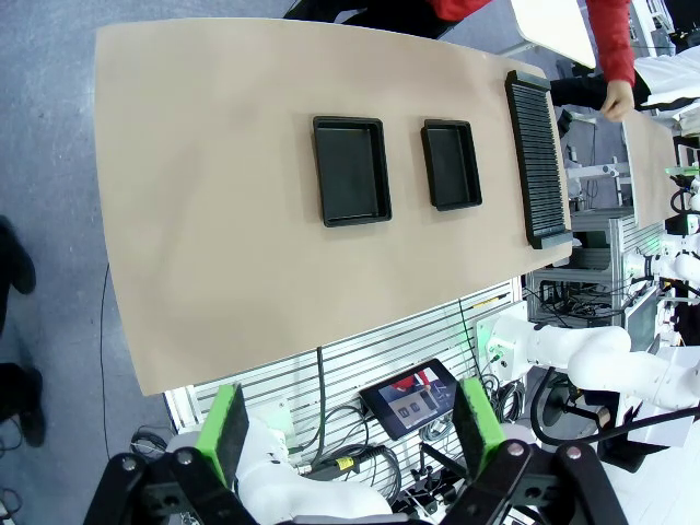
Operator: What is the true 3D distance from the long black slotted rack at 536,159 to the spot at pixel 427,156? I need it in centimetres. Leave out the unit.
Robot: 37.0
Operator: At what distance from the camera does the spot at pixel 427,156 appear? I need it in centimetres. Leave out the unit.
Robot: 80.0
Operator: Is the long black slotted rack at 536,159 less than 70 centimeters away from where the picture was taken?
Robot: no
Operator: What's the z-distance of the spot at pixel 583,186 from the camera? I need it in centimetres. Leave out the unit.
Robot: 267.6
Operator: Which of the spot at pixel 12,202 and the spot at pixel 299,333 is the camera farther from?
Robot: spot at pixel 12,202
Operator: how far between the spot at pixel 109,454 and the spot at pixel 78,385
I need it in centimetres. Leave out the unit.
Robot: 31.5
